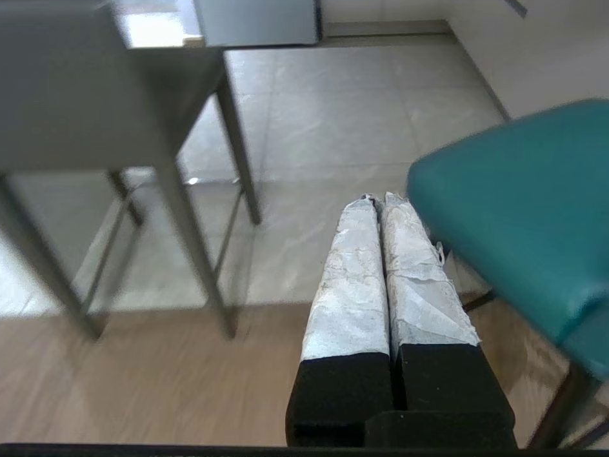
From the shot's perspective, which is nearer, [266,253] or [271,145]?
[266,253]

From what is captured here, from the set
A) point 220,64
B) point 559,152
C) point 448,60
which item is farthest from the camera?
point 448,60

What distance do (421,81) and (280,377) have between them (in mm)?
1629

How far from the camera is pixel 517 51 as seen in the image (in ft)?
4.93

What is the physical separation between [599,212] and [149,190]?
1399 mm

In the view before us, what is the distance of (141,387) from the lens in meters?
1.03

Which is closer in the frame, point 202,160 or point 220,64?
point 220,64

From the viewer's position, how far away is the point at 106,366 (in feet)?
3.53

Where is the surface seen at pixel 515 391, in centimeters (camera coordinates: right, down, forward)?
(49.5, 38.4, 94.1)

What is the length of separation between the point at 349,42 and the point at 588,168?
211.9 cm

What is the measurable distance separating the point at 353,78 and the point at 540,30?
3.066ft

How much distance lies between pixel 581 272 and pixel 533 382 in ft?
2.23

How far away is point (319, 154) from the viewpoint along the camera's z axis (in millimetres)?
1661

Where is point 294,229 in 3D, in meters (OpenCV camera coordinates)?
(-0.030, 0.005, 1.374)

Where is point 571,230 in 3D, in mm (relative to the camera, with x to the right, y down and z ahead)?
(302, 3, 451)

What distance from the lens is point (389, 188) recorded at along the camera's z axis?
149.4 cm

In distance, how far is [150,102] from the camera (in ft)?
2.08

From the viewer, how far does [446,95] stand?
1935 mm

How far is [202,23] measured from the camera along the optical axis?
233.6cm

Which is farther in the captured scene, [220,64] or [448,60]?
[448,60]

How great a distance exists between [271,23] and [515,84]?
53.95 inches

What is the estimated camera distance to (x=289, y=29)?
2337 mm

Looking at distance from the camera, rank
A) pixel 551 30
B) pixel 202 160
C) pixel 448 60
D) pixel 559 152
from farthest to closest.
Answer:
pixel 448 60
pixel 202 160
pixel 551 30
pixel 559 152
